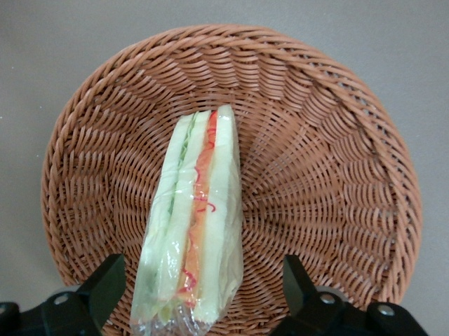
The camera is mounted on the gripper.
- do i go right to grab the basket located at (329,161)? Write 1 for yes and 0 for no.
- 1
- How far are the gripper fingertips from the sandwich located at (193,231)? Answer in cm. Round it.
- 2 centimeters.
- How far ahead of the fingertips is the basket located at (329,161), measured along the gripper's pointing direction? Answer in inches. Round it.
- 3 inches.
